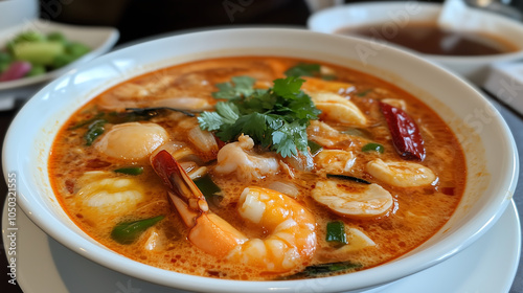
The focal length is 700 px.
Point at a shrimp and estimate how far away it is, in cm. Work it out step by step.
Position in the image: (251, 208)
Edges: (153, 166), (312, 252)
Size in pixels = √((312 − 153)² + (252 − 166)²) = 181 px
Physical size ≈ 7.9 cm
Depth = focal length × physical size ÷ size in pixels = 700 × 7.9 ÷ 181 = 30.6 cm
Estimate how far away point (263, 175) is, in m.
0.345
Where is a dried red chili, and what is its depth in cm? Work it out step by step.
Position in the image: (404, 133)
Edges: (384, 103), (419, 160)
Size in pixels = √((419 − 384)² + (160 − 103)²) = 67 px
Physical size ≈ 3.6 cm
Depth = focal length × physical size ÷ size in pixels = 700 × 3.6 ÷ 67 = 37.6 cm
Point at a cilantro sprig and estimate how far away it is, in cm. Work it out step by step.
Position in the image: (263, 114)
Edges: (201, 113), (317, 118)
Size in pixels = √((317 − 201)² + (118 − 113)²) = 116 px
Physical size ≈ 6.1 cm
Depth = focal length × physical size ÷ size in pixels = 700 × 6.1 ÷ 116 = 36.8 cm
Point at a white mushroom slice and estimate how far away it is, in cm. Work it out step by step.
Position in the image: (354, 199)
Edges: (312, 194), (391, 204)
Size in pixels = √((391 − 312)² + (204 − 194)²) = 80 px
Physical size ≈ 3.8 cm
Depth = focal length × physical size ÷ size in pixels = 700 × 3.8 ÷ 80 = 33.2 cm
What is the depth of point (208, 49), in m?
0.467
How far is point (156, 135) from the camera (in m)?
0.367
